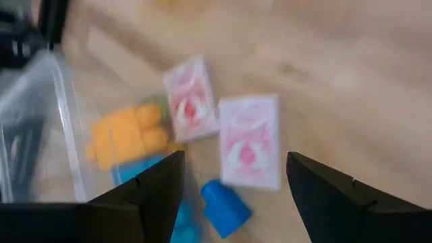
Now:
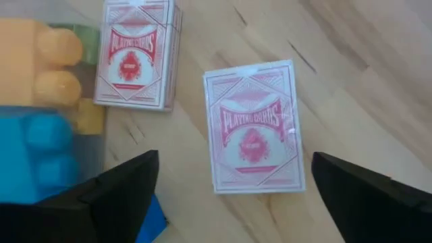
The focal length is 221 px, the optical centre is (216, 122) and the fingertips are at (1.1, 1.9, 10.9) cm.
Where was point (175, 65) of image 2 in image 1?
[217, 97]
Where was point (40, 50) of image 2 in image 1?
[139, 121]
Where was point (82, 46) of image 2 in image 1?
[160, 109]
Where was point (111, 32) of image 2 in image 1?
[172, 93]
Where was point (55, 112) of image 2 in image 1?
[157, 154]
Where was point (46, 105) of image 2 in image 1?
[152, 152]
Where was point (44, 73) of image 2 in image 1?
[146, 133]
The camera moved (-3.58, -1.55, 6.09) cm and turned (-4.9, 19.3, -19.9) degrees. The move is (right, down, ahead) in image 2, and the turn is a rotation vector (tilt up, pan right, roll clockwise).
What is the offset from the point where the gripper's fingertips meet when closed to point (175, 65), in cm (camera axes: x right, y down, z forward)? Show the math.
In image 1: (217, 97)
Lens distortion: small
Without the rotation = (217, 97) rotated by (4.9, -19.3, 19.9) degrees = (154, 65)
Parallax in x = 154 - 175 = -21 px
Pixels from centre = 154 - 216 = -62 px
Depth = (focal length * move right - pixels from centre * move ahead) / parallax = (221 * (-3.58) - (-62) * 6.09) / (-21) = (-791.18 - (-377.58)) / (-21) = -413.6 / (-21) = 19.7 cm
Right of the camera = (x - centre x) * depth / focal length = (175 - 216) * 19.7 / 221 = -3.7 cm
Down from the camera = (y - centre y) * depth / focal length = (65 - 122) * 19.7 / 221 = -5.1 cm
From the fingertips = (right, down, depth) - fingertips = (-3.7, -5.1, 19.7) - (1.1, 1.9, 10.9) = (-4.8, -7.0, 8.8) cm
Between the fingers? no
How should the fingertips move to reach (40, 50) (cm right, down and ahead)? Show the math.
In image 1: (139, 121)
Lens distortion: small, but the parallax is too slight for a reliable depth
Depth ≈ 16.0 cm
Right of the camera ≈ -12.9 cm
Down from the camera ≈ -5.3 cm
From the fingertips = (right, down, depth) - fingertips = (-12.9, -5.3, 16.0) - (1.1, 1.9, 10.9) = (-14.0, -7.2, 5.1) cm
Between the fingers? no
